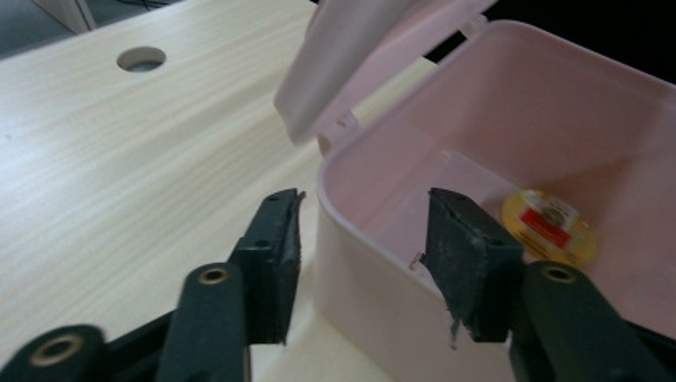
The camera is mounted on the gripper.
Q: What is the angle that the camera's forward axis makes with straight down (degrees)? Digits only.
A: 38
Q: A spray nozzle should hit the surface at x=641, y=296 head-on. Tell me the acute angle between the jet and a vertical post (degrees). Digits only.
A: 11
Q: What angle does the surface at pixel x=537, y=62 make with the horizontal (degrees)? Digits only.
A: 83
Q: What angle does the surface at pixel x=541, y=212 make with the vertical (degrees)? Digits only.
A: 85
